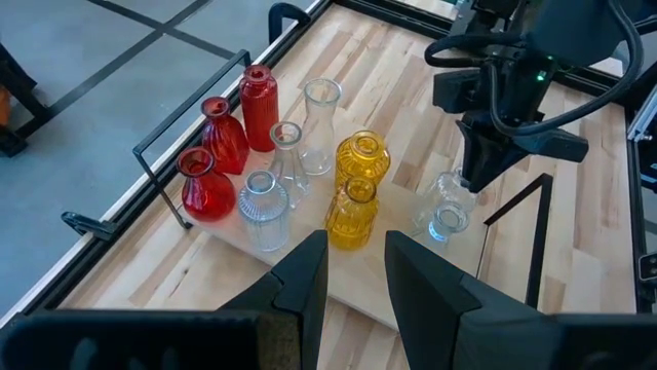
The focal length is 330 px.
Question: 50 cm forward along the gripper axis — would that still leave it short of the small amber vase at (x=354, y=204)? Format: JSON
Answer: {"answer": false}

